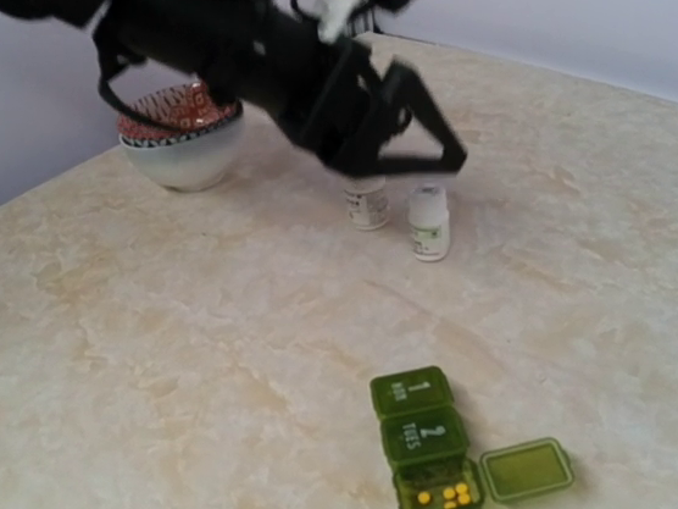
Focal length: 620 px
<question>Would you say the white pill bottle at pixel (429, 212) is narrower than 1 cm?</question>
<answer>no</answer>
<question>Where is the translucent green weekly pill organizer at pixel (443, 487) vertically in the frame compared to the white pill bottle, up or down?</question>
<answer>down</answer>
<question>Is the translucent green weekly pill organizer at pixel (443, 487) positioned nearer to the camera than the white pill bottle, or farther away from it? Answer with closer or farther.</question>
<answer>closer</answer>
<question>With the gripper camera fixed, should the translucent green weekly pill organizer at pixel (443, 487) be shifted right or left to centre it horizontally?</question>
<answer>left</answer>
